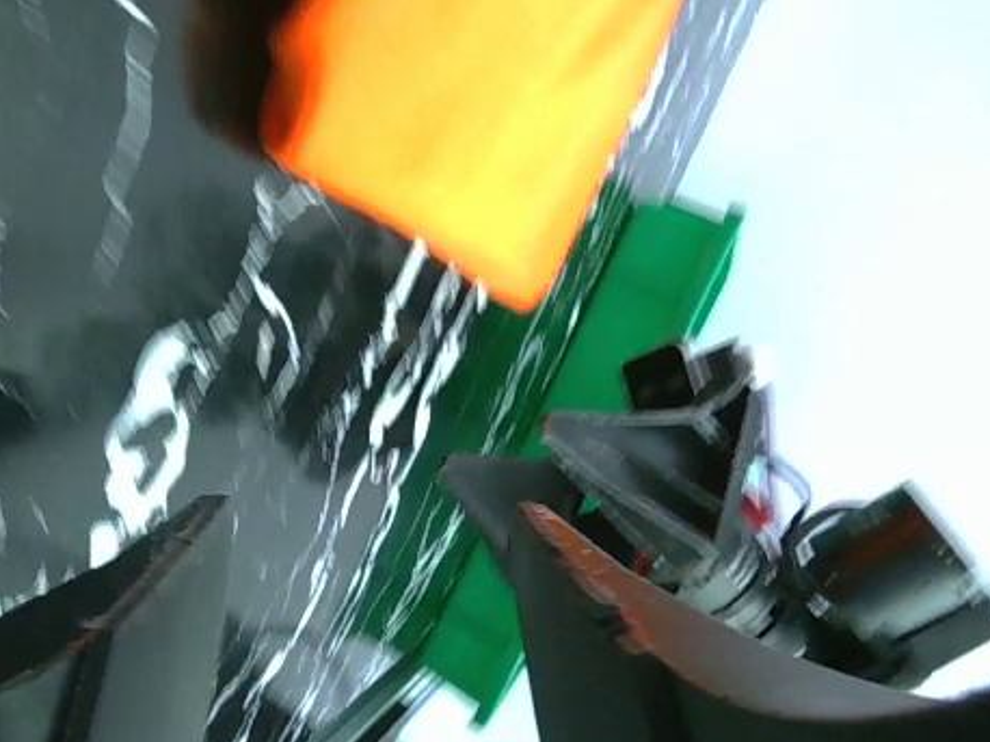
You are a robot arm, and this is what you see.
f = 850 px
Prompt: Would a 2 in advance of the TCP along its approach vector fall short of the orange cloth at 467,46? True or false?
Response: true

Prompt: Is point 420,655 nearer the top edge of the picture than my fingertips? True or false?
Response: False.

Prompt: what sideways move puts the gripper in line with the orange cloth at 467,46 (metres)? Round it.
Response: 0.02 m to the right.

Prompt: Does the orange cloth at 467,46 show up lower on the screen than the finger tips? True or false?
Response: False.

